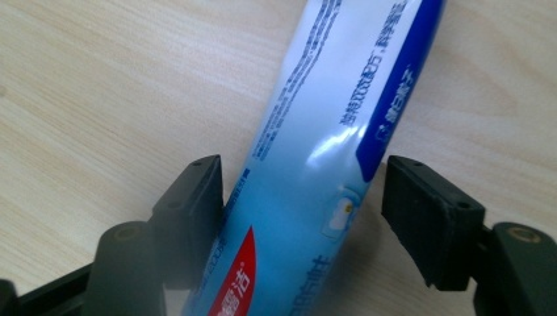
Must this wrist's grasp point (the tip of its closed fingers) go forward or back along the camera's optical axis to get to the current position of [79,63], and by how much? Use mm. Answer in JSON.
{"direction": "forward", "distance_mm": 18}

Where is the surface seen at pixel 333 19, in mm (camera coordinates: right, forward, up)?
(18, 94, 46)

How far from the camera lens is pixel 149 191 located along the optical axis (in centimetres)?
12.3

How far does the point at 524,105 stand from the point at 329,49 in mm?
77

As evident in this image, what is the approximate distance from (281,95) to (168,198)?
0.167ft

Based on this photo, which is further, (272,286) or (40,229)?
(40,229)

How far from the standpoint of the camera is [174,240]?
70 millimetres

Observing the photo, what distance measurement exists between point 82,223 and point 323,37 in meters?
0.13

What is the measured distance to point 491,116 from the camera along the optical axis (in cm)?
10.6

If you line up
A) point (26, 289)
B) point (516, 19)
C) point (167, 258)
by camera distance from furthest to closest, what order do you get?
1. point (26, 289)
2. point (516, 19)
3. point (167, 258)

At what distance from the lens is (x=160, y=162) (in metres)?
0.12

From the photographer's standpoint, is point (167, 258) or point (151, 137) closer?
point (167, 258)

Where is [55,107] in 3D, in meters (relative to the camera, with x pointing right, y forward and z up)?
(-0.103, 0.131, 0.023)

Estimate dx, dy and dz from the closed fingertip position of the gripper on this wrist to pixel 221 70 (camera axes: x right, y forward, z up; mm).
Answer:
(-33, 9, 44)

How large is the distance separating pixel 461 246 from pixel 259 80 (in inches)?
3.55

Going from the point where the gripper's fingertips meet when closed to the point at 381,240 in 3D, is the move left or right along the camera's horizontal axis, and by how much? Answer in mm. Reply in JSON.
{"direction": "right", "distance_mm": 31}

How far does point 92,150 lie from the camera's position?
12.8 centimetres

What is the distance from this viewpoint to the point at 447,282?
2.63 inches

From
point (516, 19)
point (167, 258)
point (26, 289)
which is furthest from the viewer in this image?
point (26, 289)

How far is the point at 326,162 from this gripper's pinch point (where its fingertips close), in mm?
30

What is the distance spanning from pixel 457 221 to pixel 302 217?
0.04 metres

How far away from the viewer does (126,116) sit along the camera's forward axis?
126 mm

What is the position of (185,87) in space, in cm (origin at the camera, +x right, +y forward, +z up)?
(-4.0, 12.3, 3.0)

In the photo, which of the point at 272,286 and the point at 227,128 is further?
the point at 227,128

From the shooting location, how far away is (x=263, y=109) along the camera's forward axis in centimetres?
11.8

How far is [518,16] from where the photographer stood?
106 millimetres

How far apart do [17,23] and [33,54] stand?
0.059ft
